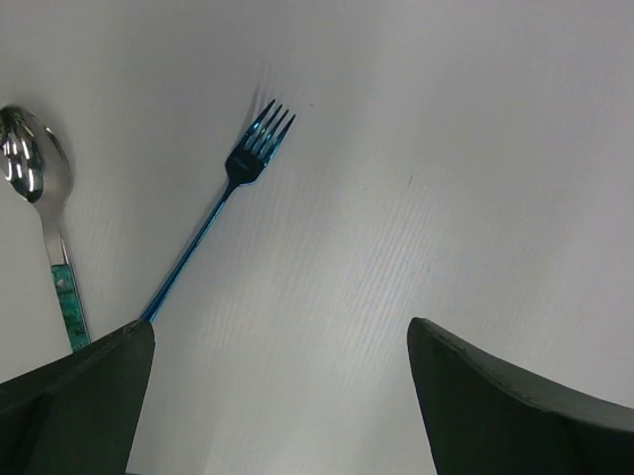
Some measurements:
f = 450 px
- If a tool must reach the silver spoon at (x=32, y=158) from the side not facing the dark fork at (x=256, y=148), is that left or right, from the camera's view?
- Left
- If a cloth is pulled across the picture starting from the right edge, which gets covered first: the silver spoon at (x=32, y=158) or the dark fork at (x=256, y=148)?
- The dark fork
